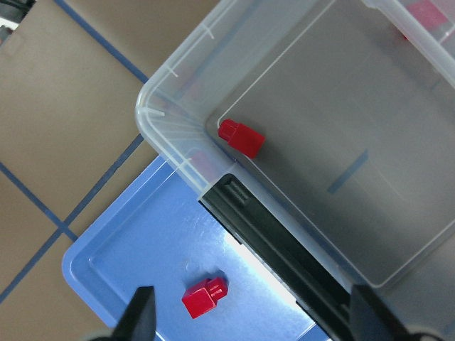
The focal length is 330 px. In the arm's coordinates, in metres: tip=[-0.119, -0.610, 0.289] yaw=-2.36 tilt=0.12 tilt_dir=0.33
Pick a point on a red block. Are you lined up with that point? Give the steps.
Red block: at (201, 298)
Where the gripper would land: (258, 233)
Offset right in the picture ≈ -0.077 m
Offset up in the picture ≈ -0.122 m
Picture right, in the arm's axes = (cos(yaw), sin(yaw)) = (cos(-2.36), sin(-2.36)) = (-0.710, -0.704)
Picture up, in the arm's axes = (-sin(yaw), cos(yaw)) = (0.704, -0.710)
Move = offset right · picture right + offset up · picture up = -0.077 · (-0.710, -0.704) + (-0.122) · (0.704, -0.710) = (-0.031, 0.141) m
New position = tip + move = (-0.119, -0.610) + (-0.031, 0.141) = (-0.150, -0.469) m
Length of the move = √((-0.031)² + 0.141²) = 0.144 m
Lined up (within 0.02 m)? 0.144 ≥ 0.02, so no
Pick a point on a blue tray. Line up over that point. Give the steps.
Blue tray: at (155, 238)
Where the gripper would land: (258, 233)
Offset right in the picture ≈ -0.147 m
Offset up in the picture ≈ -0.051 m
Picture right, in the arm's axes = (cos(yaw), sin(yaw)) = (cos(-2.36), sin(-2.36)) = (-0.710, -0.704)
Picture up, in the arm's axes = (-sin(yaw), cos(yaw)) = (0.704, -0.710)
Move = offset right · picture right + offset up · picture up = -0.147 · (-0.710, -0.704) + (-0.051) · (0.704, -0.710) = (0.068, 0.140) m
New position = tip + move = (-0.119, -0.610) + (0.068, 0.140) = (-0.051, -0.470) m
Length of the move = √(0.068² + 0.140²) = 0.156 m
Lined up before moving (within 0.02 m)? 0.156 ≥ 0.02, so no
